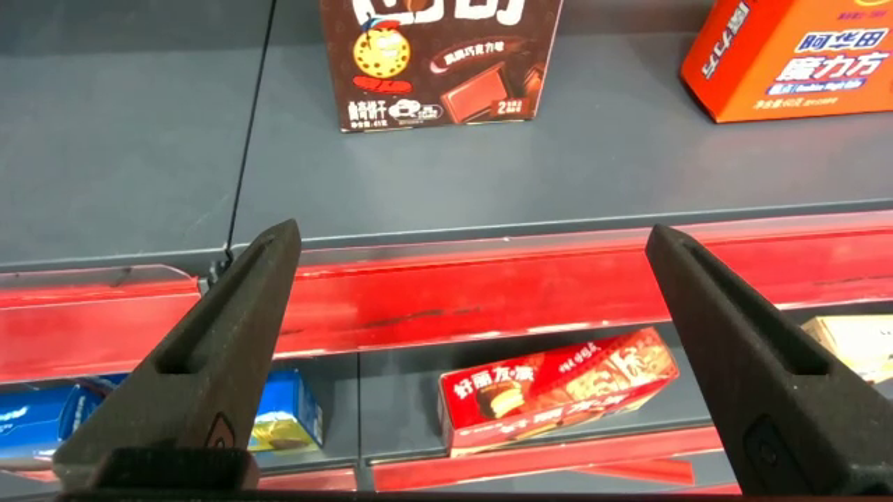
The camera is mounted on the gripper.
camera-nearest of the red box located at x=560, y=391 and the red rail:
red rail
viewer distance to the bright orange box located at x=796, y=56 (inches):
7.5
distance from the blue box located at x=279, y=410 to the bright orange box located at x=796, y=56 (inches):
17.7
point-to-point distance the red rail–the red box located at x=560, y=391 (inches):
12.2
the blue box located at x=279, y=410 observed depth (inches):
16.8
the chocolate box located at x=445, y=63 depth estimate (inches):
7.3
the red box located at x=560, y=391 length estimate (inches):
9.5
